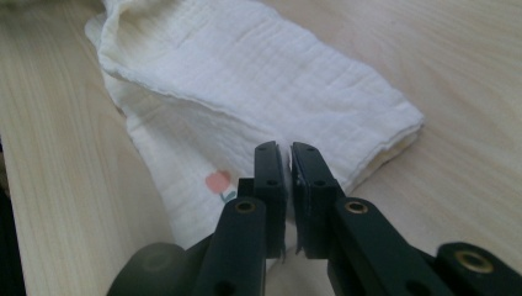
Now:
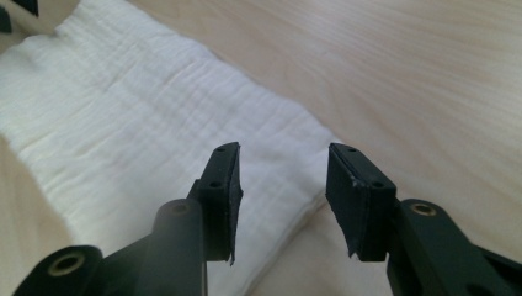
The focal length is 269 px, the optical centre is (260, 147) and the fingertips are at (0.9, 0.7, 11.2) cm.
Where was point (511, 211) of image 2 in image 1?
out of view
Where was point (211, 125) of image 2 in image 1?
[281, 79]
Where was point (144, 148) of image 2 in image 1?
[216, 97]
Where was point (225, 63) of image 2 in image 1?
[296, 24]
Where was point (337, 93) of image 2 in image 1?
[406, 61]
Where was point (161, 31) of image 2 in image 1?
out of view
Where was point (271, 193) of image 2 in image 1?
[343, 134]
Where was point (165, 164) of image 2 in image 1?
[236, 111]
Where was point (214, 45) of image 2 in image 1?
[283, 9]
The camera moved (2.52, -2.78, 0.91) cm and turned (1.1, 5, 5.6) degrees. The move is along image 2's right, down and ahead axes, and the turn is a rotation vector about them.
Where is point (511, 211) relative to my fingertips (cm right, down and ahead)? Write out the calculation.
Match in image 1: out of view, so can't triangulate
Estimated depth ~ 12.7 cm
Right of the camera ~ 12.0 cm
Down from the camera ~ 3.0 cm
Offset = (right, down, depth) - fingertips = (12.0, 3.0, 12.7) - (0.9, 0.7, 11.2) = (11.1, 2.3, 1.5) cm
Between the fingers? no
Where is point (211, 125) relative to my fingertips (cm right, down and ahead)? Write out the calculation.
Match in image 1: (281, 79)
Lens distortion: small
Without the rotation = (281, 79) rotated by (-1.1, -5, -5.6) degrees = (251, 84)
Parallax in y = 84 - 125 = -41 px
Pixels from centre = 84 - 147 = -63 px
Depth = (focal length * move down - pixels from centre * move ahead) / parallax = (269 * (-2.78) - (-63) * 0.91) / (-41) = (-747.82 - (-57.33)) / (-41) = -690.49 / (-41) = 16.8 cm
Right of the camera = (x - centre x) * depth / focal length = (211 - 260) * 16.8 / 269 = -3.1 cm
Down from the camera = (y - centre y) * depth / focal length = (125 - 147) * 16.8 / 269 = -1.4 cm
Offset = (right, down, depth) - fingertips = (-3.1, -1.4, 16.8) - (0.9, 0.7, 11.2) = (-4.0, -2.1, 5.6) cm
Between the fingers? no
